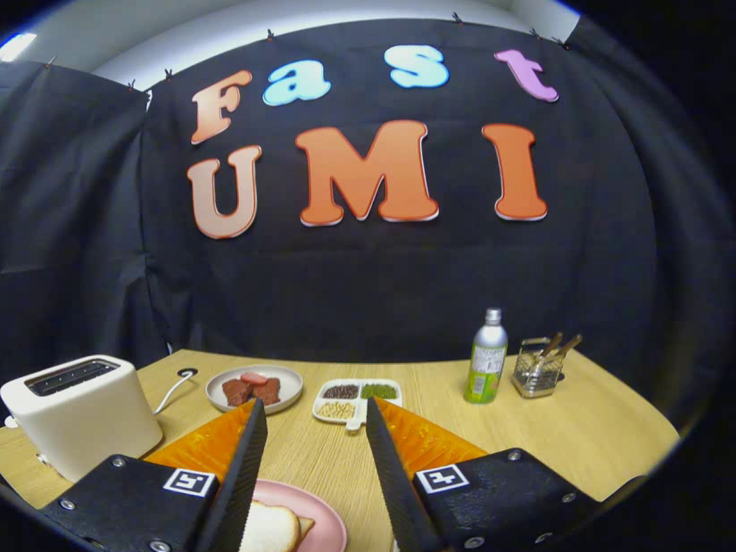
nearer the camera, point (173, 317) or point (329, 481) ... Point (329, 481).
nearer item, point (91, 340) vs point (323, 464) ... Point (323, 464).
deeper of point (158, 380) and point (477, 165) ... Point (477, 165).
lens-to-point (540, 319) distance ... 68 cm.
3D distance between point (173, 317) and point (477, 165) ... 120 cm.
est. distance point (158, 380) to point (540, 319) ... 96 cm.
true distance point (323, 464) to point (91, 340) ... 102 cm.
